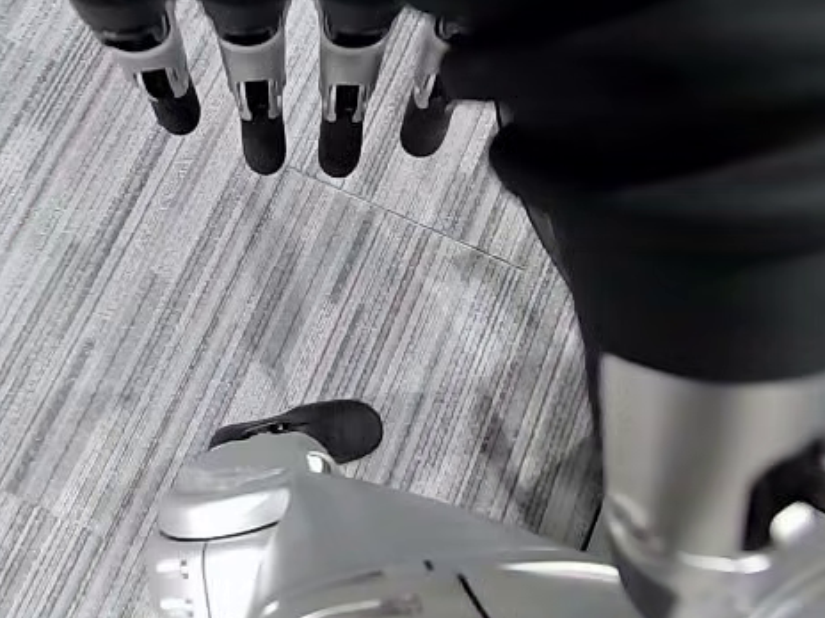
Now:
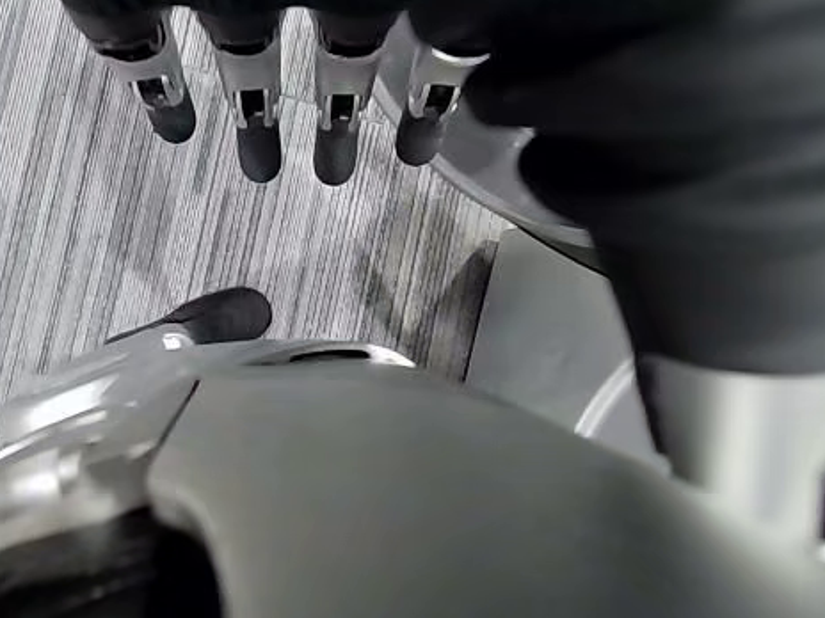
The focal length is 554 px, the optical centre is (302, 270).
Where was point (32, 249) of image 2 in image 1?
[178, 326]
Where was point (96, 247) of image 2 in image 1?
[232, 335]
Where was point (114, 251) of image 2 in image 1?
[247, 342]
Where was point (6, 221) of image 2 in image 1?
[162, 297]
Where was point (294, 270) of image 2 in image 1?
[412, 396]
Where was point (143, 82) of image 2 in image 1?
on the gripper
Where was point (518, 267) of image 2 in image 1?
hidden
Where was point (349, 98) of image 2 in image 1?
on the gripper
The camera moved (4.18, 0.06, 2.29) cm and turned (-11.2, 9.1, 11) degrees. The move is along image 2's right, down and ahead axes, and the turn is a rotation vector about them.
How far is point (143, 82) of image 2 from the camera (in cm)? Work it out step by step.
Same point in image 1: it moves with the camera, so can't triangulate
Depth by eye ≈ 14.9 cm
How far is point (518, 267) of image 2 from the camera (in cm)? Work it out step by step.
Same point in image 1: hidden, so can't triangulate
Depth by eye ≈ 55.5 cm
